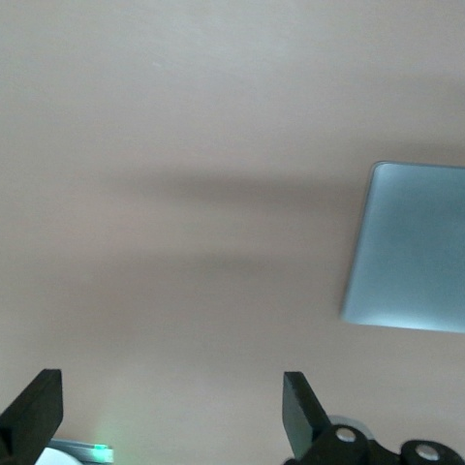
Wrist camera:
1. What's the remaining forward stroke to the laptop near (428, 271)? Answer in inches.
About 11.6 inches.
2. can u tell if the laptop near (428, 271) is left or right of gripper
Right.
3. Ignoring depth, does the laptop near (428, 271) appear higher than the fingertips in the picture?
Yes.
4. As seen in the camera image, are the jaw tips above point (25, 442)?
Yes.
